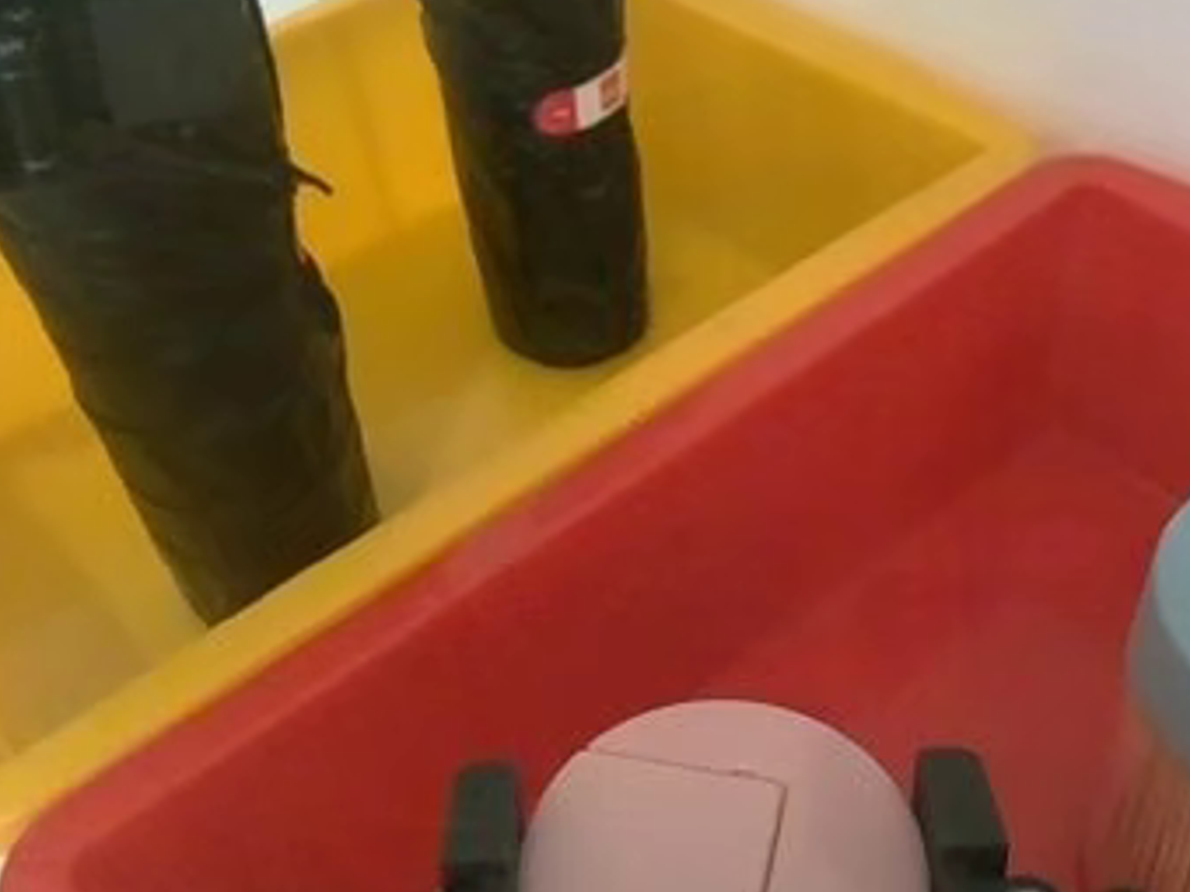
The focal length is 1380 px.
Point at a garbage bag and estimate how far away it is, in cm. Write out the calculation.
Location: (169, 278)
Opposite edges: (4, 258), (279, 91)
Size in pixels = √((279 - 4)² + (258 - 91)²) = 322 px
Actual size ≈ 5.3 cm
Depth = focal length × actual size / size in pixels = 1380 × 5.3 / 322 = 22.7 cm
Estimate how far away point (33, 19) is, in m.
0.184
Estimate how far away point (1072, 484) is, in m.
0.299
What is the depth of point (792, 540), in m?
0.265
